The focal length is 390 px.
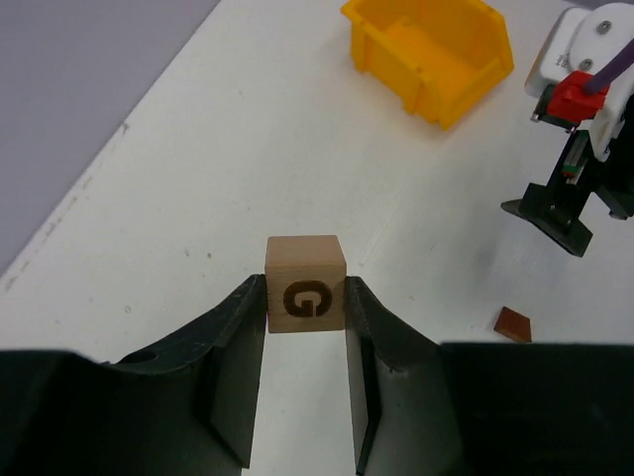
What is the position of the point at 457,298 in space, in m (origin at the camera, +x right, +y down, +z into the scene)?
(0.146, 0.063, 0.419)

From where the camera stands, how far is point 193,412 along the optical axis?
0.07 metres

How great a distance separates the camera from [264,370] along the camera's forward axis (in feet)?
1.35

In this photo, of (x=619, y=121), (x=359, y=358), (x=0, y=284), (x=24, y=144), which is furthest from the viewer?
(x=0, y=284)

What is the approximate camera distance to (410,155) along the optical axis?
0.47 meters

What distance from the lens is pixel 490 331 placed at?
1.336ft

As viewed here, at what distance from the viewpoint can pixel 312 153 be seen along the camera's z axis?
480 mm

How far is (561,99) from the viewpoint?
0.721ft

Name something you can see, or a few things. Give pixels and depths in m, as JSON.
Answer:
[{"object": "pale wooden cube", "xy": [305, 284], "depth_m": 0.148}]

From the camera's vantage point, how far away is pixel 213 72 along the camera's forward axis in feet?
1.72

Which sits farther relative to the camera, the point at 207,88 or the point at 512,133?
the point at 207,88

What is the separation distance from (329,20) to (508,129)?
28.6 centimetres

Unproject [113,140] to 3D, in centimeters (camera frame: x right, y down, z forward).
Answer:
(-27.6, -13.3, 50.4)

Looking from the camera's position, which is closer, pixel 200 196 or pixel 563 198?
pixel 563 198

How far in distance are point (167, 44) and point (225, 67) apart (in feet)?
0.29

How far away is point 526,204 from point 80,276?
473 millimetres

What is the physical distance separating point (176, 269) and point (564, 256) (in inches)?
17.29

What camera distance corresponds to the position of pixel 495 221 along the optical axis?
44.2 cm
